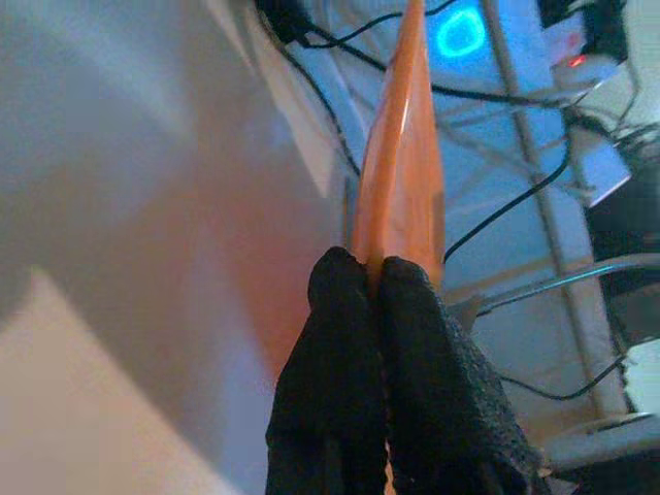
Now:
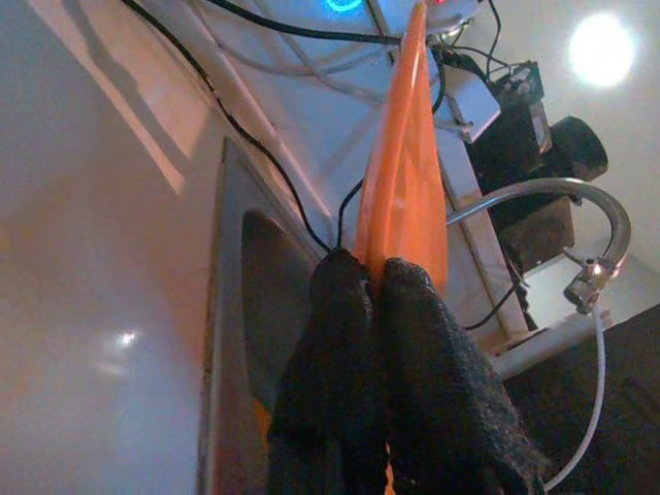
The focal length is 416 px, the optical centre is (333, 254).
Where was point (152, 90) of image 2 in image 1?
[297, 133]
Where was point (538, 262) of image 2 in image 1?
[647, 338]
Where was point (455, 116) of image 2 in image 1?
[577, 179]
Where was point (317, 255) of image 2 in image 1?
hidden
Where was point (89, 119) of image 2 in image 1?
[255, 163]
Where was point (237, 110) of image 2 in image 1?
[357, 152]
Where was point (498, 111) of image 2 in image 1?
[626, 178]
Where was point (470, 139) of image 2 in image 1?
[590, 204]
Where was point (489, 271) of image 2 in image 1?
[589, 342]
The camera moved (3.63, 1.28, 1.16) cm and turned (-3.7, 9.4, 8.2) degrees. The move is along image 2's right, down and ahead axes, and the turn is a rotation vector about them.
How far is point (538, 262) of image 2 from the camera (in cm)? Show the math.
In image 1: (647, 338)
Lens distortion: small
Corrected for the turn = (647, 338) rotated by (3.7, -9.4, -8.2) degrees = (555, 267)
Parallax in x = 555 − 538 = 17 px
Pixels from centre = 555 − 333 = 222 px
Depth = (focal length × move right − pixels from centre × move ahead) / parallax = (416 × 3.63 − 222 × 1.16) / 17 = (1510.08 − 257.52) / 17 = 1252.56 / 17 = 73.7 cm
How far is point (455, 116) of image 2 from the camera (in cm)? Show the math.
In image 1: (577, 179)
Lens distortion: small
Corrected for the turn = (577, 179) rotated by (3.7, -9.4, -8.2) degrees = (482, 130)
Parallax in x = 482 − 455 = 27 px
Pixels from centre = 482 − 333 = 149 px
Depth = (focal length × move right − pixels from centre × move ahead) / parallax = (416 × 3.63 − 149 × 1.16) / 27 = (1510.08 − 172.84) / 27 = 1337.24 / 27 = 49.5 cm
